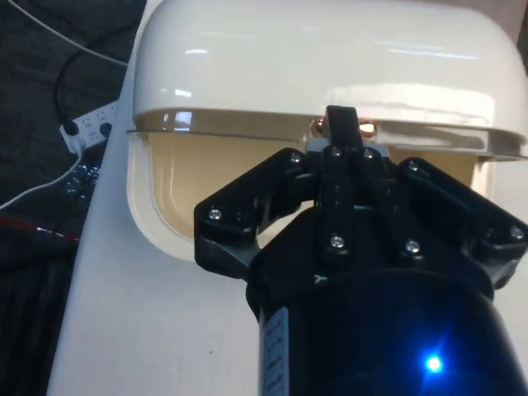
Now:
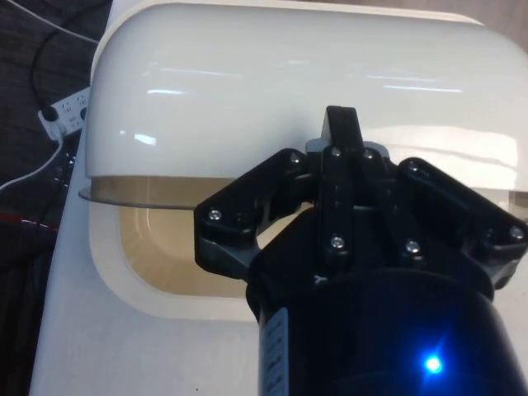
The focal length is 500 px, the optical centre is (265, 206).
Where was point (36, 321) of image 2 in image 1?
[49, 323]
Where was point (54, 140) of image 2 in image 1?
[74, 153]
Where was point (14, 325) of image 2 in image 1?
[27, 326]
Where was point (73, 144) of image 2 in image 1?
[93, 157]
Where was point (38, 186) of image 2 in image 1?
[56, 196]
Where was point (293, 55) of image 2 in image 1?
[310, 25]
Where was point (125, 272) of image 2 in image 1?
[158, 223]
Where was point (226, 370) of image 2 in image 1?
[238, 337]
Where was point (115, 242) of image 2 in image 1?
[150, 196]
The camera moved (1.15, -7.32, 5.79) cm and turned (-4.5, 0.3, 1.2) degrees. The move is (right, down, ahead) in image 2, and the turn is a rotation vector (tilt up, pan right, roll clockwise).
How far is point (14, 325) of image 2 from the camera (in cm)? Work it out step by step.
Match in image 1: (27, 326)
Lens distortion: small
Without the rotation = (27, 326) rotated by (4.5, -0.3, -1.2) degrees = (30, 290)
Disparity in y = 290 − 325 = -35 px
Pixels from centre = 290 − 206 = 84 px
Depth = (focal length × move down − pixels from centre × move ahead) / disparity = (500 × (-7.32) − 84 × 5.79) / (-35) = (-3660 − 486.36) / (-35) = -4146.36 / (-35) = 118.5 cm
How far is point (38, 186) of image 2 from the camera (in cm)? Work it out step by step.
Match in image 1: (56, 196)
Lens distortion: small
Without the rotation = (56, 196) rotated by (4.5, -0.3, -1.2) degrees = (51, 161)
Disparity in y = 161 − 186 = -25 px
Pixels from centre = 161 − 206 = -45 px
Depth = (focal length × move down − pixels from centre × move ahead) / disparity = (500 × (-7.32) − (-45) × 5.79) / (-25) = (-3660 − (-260.55)) / (-25) = -3399.45 / (-25) = 136.0 cm
